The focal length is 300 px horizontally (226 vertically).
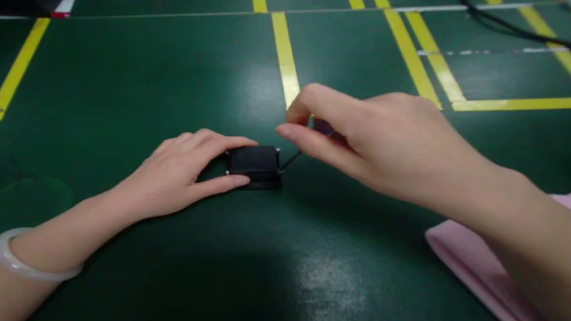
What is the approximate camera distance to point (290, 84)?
1.345 feet

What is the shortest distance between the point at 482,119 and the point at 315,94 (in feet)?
1.042

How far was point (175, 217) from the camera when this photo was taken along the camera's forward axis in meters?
0.269

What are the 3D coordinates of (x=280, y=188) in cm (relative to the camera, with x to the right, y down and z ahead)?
(-0.7, 4.0, 31.2)

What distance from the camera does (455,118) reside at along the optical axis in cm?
40.1

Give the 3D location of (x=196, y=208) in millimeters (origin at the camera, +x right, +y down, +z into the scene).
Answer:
(-88, 62, 279)

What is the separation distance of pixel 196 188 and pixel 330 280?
16.7 centimetres

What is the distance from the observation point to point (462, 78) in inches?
17.67

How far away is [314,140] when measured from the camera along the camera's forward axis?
18.6 cm

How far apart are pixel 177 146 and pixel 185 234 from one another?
112 millimetres

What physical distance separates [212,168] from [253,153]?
0.055 metres

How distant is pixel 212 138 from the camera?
0.283 m

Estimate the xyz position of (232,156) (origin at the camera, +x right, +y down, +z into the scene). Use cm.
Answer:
(-5.4, -0.5, 29.2)

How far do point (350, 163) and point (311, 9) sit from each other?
1.539 ft

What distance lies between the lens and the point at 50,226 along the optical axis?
0.669 ft

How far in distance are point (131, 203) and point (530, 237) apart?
0.262m

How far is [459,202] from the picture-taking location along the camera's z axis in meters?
0.171

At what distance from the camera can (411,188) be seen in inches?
6.72
